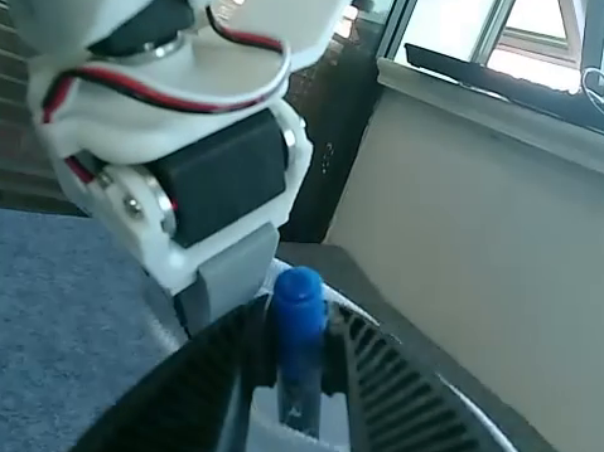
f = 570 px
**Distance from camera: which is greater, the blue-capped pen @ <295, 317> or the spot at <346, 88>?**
The spot at <346, 88> is farther.

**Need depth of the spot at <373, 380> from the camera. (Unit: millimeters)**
Around 101 millimeters.

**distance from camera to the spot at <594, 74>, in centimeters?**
Roughly 91.5 centimeters.

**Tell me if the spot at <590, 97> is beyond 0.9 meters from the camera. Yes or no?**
no

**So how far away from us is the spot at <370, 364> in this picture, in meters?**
Looks like 0.106 meters.

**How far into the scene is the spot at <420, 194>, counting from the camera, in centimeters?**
67.4 centimeters, roughly.

